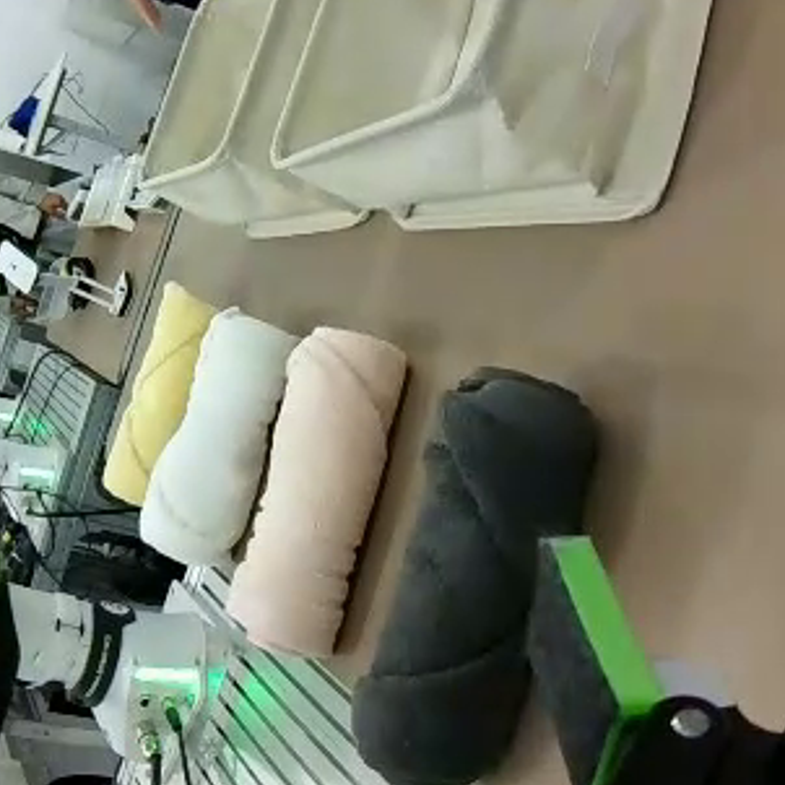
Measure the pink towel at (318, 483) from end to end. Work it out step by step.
Real span ≈ 21.2 cm
Opposite edges: (277, 649), (356, 334)
Apparent span = sqrt((356 - 277)^2 + (649 - 334)^2) = 325 px
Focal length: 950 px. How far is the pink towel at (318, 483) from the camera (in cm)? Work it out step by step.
Depth = focal length * real span / apparent span = 950 * 21.2 / 325 = 62.0 cm
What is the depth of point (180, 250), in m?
1.27
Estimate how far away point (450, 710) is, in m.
0.41
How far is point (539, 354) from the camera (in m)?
0.52
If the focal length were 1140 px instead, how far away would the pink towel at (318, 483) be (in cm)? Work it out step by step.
Depth = focal length * real span / apparent span = 1140 * 21.2 / 325 = 74.4 cm
